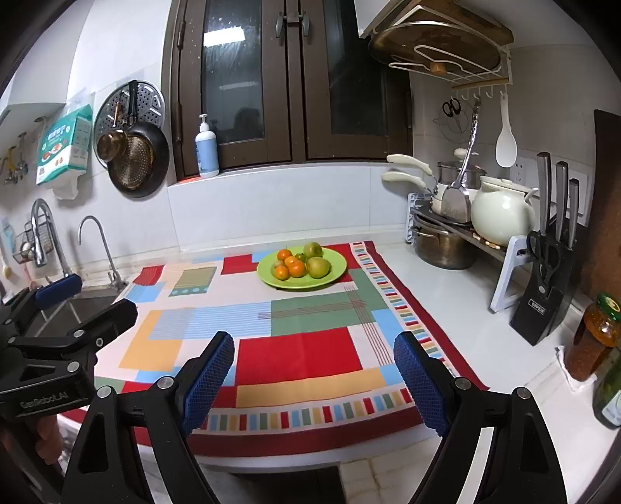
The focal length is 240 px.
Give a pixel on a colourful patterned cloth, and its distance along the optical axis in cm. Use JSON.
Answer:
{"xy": [299, 357], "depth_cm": 35.0}

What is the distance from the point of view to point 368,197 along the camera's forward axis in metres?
0.676

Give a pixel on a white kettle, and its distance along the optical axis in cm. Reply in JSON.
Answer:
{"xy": [501, 213], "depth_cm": 34.5}

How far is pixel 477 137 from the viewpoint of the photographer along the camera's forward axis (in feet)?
1.510

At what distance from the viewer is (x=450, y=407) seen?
6.1 centimetres

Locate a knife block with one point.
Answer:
[536,318]

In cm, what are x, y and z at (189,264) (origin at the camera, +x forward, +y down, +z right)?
(65.1, -0.5, -37.5)

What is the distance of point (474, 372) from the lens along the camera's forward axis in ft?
0.917

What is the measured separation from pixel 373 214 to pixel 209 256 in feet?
1.669

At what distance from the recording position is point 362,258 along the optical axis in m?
0.649

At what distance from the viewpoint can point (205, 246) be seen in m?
0.664

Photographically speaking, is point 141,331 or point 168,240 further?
point 168,240

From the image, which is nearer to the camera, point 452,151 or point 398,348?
point 398,348

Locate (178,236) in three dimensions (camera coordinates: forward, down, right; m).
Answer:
(0.635, -0.091, -0.409)

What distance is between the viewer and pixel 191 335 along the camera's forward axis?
39.3cm

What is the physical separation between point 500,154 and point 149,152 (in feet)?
2.875

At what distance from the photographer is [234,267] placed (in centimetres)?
62.6

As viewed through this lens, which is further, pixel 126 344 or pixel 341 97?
pixel 341 97

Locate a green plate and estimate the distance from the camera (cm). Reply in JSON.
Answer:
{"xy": [338, 260], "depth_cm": 60.9}

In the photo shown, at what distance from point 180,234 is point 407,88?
2.829ft

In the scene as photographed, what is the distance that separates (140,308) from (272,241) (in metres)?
0.410
